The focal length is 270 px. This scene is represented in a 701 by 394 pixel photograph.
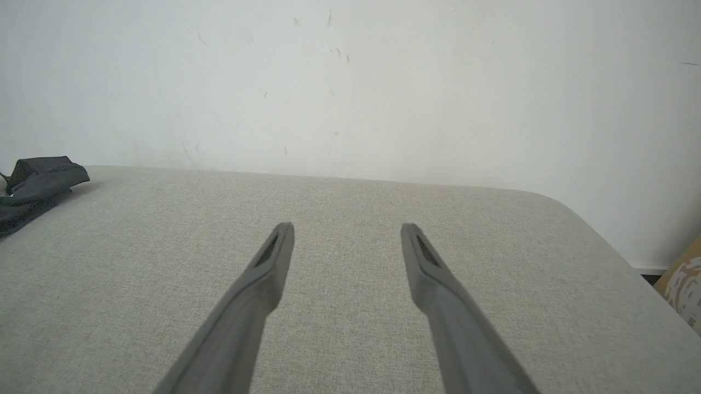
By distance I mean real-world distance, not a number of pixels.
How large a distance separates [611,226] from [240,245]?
2.755ft

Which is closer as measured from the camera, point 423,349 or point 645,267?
point 423,349

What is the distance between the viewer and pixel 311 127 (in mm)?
596

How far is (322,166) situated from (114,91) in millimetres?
520

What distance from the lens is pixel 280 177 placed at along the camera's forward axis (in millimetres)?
496

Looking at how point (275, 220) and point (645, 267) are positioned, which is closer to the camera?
point (275, 220)

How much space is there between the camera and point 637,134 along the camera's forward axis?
0.518m

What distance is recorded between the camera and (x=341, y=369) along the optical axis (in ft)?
0.694

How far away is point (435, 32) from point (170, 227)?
52.2 cm

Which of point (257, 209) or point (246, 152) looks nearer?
point (257, 209)

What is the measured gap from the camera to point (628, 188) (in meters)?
0.581

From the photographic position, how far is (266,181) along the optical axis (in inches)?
18.76

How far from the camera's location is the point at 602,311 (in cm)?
26.2

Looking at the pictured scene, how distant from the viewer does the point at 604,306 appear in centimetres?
26.7

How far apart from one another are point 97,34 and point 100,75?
0.089 m

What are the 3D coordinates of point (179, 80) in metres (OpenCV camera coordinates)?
(-0.366, -0.252, 0.579)

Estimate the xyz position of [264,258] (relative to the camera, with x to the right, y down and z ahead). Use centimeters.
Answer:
(-2.8, 2.1, 9.0)

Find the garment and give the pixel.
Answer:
(33,189)
